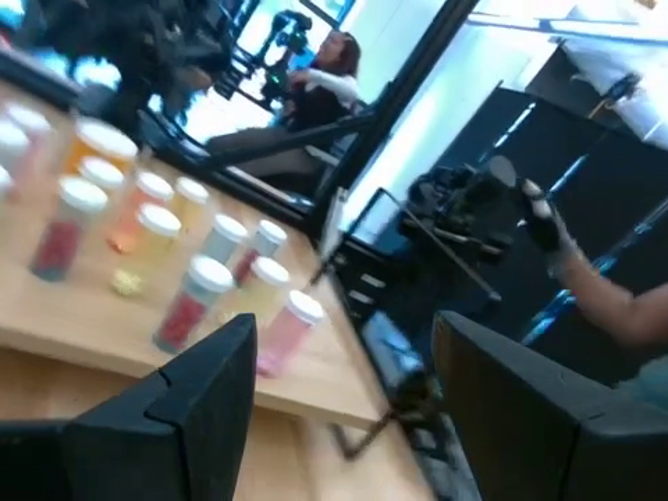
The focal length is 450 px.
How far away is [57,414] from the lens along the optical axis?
24.0 centimetres

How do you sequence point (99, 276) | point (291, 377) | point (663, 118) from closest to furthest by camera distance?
point (99, 276), point (291, 377), point (663, 118)

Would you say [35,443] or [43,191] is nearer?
[35,443]

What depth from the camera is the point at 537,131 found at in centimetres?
223.0

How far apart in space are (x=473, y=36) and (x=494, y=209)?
3040 mm

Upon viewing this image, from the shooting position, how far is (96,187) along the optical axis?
26.0cm

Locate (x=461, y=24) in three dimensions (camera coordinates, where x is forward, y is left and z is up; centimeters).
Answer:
(72.4, -19.9, 35.6)

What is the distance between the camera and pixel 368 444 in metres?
0.380

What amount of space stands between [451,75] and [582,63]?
0.831m

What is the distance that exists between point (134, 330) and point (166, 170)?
45.1 centimetres

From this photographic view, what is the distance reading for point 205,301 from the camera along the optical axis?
258mm

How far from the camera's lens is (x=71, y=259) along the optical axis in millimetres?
266

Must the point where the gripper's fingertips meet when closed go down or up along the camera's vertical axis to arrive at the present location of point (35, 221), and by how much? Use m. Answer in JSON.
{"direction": "up", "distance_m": 0.040}

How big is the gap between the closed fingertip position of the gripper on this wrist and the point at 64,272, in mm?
229

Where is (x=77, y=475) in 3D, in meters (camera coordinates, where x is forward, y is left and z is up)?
(0.035, 0.021, -0.018)

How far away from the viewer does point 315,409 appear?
0.319 m

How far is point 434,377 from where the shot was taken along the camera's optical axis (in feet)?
1.481

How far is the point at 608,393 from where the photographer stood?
69 millimetres

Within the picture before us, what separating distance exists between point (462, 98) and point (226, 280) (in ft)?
10.870

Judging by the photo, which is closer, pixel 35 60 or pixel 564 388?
pixel 564 388

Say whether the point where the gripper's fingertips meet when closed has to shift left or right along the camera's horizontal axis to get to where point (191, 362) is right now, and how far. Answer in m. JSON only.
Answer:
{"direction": "left", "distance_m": 0.027}

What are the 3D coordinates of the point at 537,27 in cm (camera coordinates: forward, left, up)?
(296.9, -129.8, 142.9)

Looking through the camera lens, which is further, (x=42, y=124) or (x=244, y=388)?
(x=42, y=124)

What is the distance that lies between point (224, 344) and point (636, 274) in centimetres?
192.0

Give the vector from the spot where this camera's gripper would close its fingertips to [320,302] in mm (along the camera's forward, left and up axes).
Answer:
(479, 21, -48)

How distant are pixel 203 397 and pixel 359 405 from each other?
0.307m

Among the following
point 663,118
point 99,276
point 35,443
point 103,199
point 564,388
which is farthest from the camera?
point 663,118
